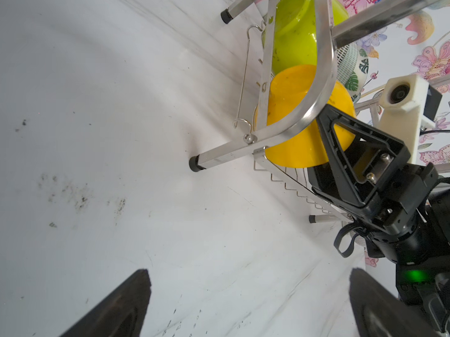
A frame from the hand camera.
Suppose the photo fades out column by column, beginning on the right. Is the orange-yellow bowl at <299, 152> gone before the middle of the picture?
yes
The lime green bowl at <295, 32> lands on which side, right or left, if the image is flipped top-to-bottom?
right
